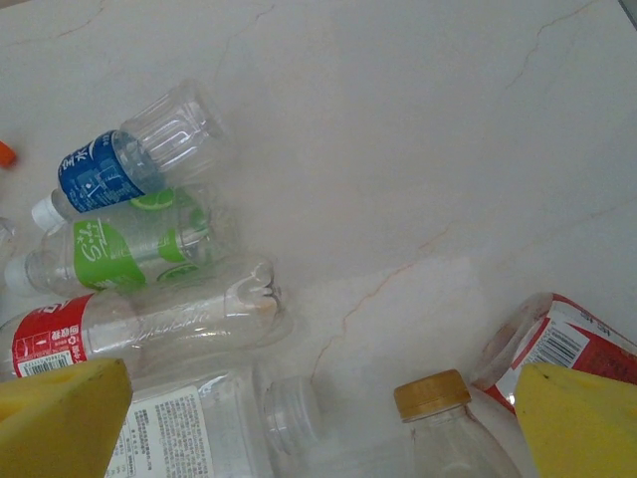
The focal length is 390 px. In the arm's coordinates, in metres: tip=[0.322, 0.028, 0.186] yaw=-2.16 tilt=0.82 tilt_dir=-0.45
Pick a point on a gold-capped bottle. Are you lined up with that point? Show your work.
Gold-capped bottle: at (438, 419)
Spot straight below the gripper: (359, 380)
Offset right in the image ≈ 0.044 m
Offset up in the image ≈ -0.020 m
Image right, in the arm's axes = (cos(yaw), sin(yaw)) = (cos(-2.16), sin(-2.16)) = (-0.556, -0.831)
Image up, in the arm's axes = (-sin(yaw), cos(yaw)) = (0.831, -0.556)
Move = offset right * image right + offset up * image up = 0.044 * (-0.556, -0.831) + (-0.020) * (0.831, -0.556) = (-0.041, -0.025) m
New position = tip + move = (0.322, 0.028) + (-0.041, -0.025) = (0.281, 0.003) m
Distance to move = sqrt((-0.041)^2 + (-0.025)^2) = 0.048 m
Lined up (within 0.02 m)? 0.048 >= 0.02, so no
